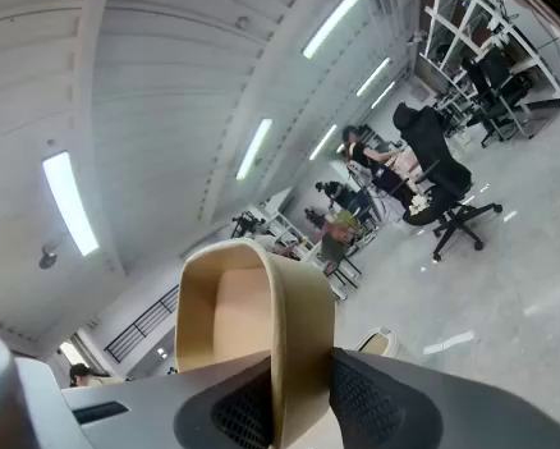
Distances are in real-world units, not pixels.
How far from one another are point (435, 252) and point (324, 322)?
5.382ft

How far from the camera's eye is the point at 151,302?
147.21 inches

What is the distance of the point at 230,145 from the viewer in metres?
2.88

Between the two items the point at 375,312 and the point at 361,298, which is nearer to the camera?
the point at 375,312

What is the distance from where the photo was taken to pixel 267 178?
4907 mm

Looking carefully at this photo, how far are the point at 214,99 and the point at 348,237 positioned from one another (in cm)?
335.2

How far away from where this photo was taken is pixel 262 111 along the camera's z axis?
2992 mm

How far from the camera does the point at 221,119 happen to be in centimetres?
252.3

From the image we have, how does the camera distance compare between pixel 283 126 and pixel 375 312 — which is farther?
pixel 283 126

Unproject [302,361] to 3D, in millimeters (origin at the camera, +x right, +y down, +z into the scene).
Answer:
(9, 67, 80)

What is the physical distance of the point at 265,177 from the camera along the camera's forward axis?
4895 millimetres

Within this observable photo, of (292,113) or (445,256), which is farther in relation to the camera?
(292,113)

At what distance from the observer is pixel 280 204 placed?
530.5 cm

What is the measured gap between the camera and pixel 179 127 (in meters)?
2.09

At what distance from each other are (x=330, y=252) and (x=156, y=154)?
2.35 m

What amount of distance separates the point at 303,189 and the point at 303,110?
2025mm

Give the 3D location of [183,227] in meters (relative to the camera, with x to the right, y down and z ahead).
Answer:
(-1.854, 0.018, 3.615)
